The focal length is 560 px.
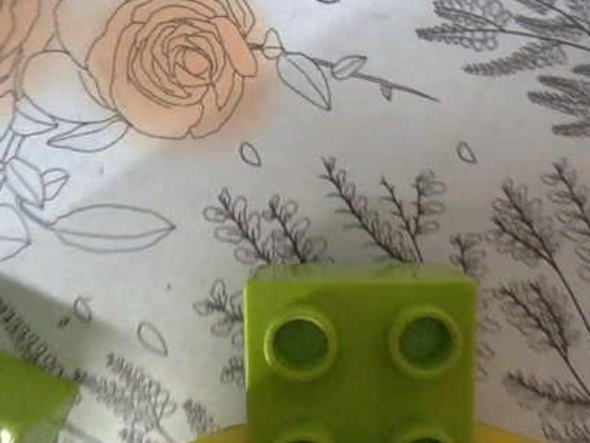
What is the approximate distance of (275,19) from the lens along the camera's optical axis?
0.097 m

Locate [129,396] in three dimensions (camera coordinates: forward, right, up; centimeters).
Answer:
(10.2, -2.9, -3.1)

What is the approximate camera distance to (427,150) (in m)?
0.096

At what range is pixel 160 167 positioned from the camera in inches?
3.92

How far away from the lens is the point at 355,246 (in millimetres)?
98

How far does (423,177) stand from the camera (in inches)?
3.80

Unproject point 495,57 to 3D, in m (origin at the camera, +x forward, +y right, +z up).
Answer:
(0.095, 0.035, 0.028)

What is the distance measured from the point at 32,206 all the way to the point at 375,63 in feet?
0.212

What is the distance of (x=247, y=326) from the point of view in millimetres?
76

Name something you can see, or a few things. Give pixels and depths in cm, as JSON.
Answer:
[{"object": "lime brick", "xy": [360, 387], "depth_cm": 7.6}]

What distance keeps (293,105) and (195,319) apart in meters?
0.041

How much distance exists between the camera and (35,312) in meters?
0.102

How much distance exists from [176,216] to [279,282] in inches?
1.25

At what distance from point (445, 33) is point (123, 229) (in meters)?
0.065

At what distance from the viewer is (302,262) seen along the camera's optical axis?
99 mm
